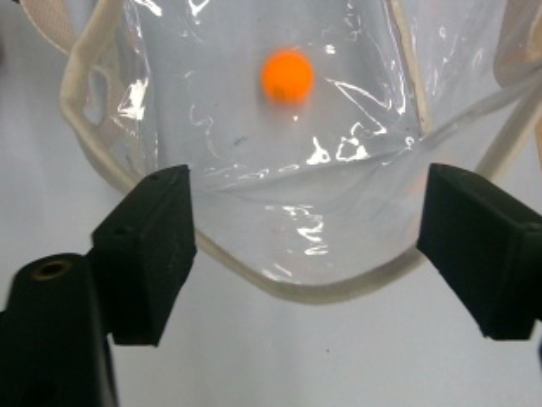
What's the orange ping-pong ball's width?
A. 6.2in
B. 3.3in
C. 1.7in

C

